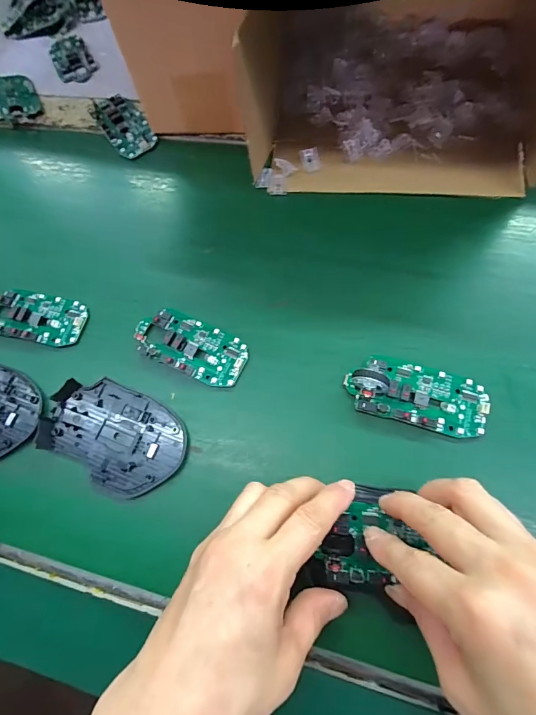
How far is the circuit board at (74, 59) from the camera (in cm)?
45.6
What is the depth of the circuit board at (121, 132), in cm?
40.4
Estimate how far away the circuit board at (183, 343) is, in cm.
30.9
